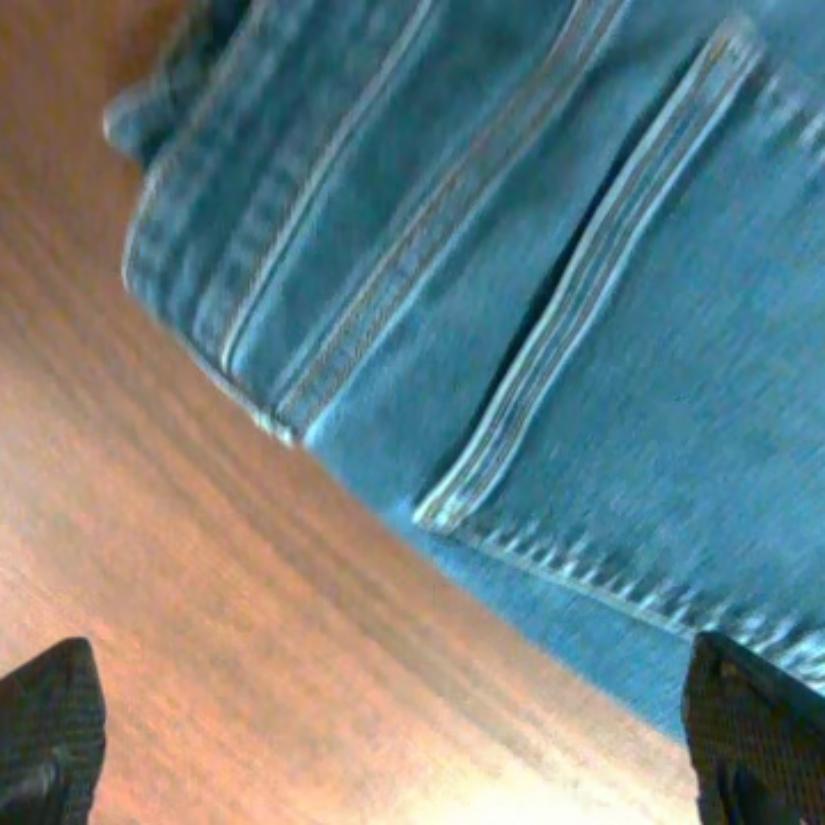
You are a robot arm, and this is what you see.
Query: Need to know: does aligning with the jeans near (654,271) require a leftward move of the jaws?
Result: no
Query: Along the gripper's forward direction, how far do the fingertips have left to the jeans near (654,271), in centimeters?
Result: around 13.2 cm
